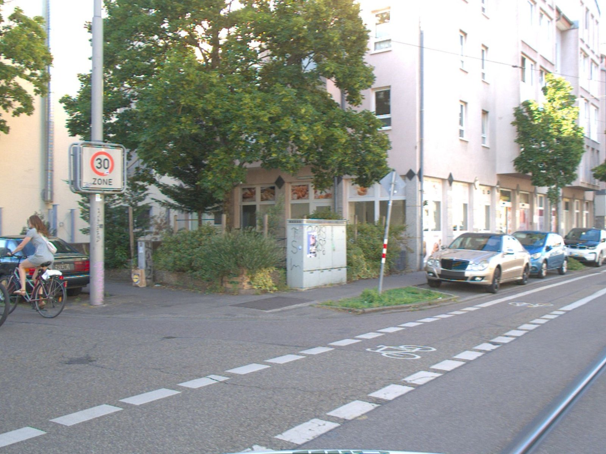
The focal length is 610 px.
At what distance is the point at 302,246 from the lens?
48.2 ft

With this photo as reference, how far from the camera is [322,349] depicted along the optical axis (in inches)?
305

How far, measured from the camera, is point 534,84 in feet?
95.8

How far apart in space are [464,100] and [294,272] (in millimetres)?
13180

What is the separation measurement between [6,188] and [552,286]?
73.9 feet

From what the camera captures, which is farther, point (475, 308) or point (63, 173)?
point (63, 173)

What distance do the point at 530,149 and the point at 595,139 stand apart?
59.0ft

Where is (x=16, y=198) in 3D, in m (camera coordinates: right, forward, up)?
(-12.74, 27.27, 1.23)

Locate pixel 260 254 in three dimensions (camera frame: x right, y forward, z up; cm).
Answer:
(-97, 1391, -58)

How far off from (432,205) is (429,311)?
12.1 m

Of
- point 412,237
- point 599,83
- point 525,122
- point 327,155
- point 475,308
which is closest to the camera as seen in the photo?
point 475,308

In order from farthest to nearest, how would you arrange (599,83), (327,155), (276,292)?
(599,83) → (327,155) → (276,292)

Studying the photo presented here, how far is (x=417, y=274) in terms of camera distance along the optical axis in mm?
18917

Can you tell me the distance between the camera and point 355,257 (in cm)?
1734

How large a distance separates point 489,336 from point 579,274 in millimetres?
14114

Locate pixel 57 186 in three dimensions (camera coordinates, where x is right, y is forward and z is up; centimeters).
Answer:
(-1149, 2873, 182)

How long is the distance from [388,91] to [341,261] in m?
10.3

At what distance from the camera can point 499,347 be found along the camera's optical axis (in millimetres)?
7809

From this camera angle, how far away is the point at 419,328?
941cm

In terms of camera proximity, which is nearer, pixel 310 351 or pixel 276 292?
pixel 310 351

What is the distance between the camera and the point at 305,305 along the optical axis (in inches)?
489

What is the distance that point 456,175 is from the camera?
2382cm

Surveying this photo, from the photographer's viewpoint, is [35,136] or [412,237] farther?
[35,136]
